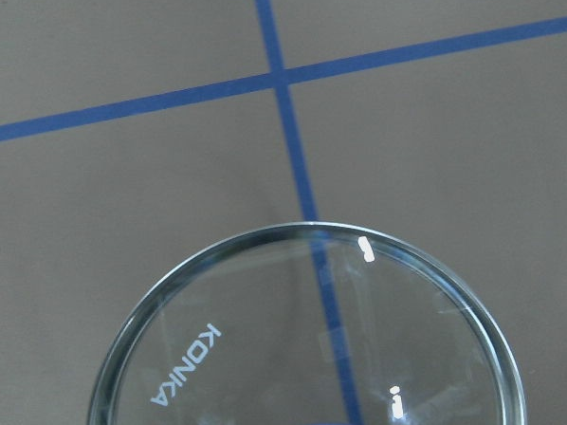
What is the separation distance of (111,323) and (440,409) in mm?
211

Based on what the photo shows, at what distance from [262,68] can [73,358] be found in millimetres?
232

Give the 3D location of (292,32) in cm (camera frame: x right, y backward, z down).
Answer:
(0.6, -29.2, -11.9)

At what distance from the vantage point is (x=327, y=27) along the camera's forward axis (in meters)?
0.29

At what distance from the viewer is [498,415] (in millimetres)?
187

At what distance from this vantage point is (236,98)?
0.962ft

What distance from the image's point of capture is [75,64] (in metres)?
0.29

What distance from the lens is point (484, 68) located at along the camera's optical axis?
296mm

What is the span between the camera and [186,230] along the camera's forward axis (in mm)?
296

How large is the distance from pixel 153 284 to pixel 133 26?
171 millimetres

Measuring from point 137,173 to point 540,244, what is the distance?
0.911 feet

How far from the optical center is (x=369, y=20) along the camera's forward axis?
293 millimetres

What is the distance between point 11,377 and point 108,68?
217 millimetres

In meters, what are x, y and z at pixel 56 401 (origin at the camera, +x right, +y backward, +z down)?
(-0.154, -0.298, 0.129)

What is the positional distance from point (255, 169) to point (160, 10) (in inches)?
4.73

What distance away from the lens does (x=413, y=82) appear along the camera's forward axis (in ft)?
0.97

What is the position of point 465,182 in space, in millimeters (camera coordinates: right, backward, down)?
(123, -298, -20)

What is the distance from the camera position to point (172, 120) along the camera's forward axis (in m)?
0.29
